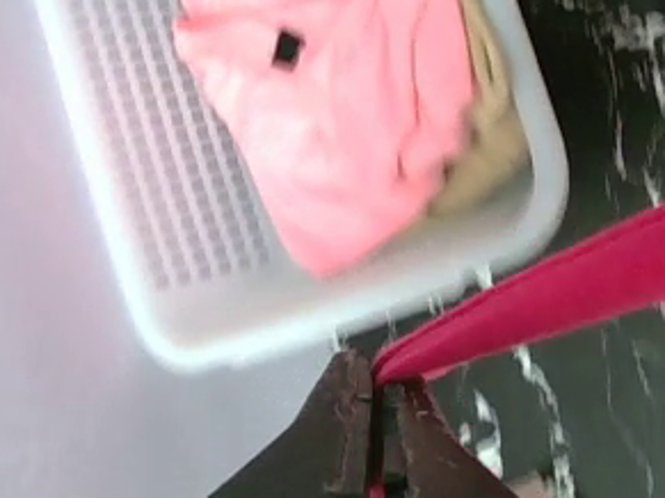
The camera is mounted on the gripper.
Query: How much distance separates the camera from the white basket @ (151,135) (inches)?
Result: 20.5 inches.
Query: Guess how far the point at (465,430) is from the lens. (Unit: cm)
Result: 10.1 centimetres.
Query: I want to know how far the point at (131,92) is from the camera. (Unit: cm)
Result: 51.9 centimetres.
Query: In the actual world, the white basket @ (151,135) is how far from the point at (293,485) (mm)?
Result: 453 millimetres.
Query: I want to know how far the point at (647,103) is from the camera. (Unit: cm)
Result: 41.7 centimetres.
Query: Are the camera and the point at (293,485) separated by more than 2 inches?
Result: Yes.
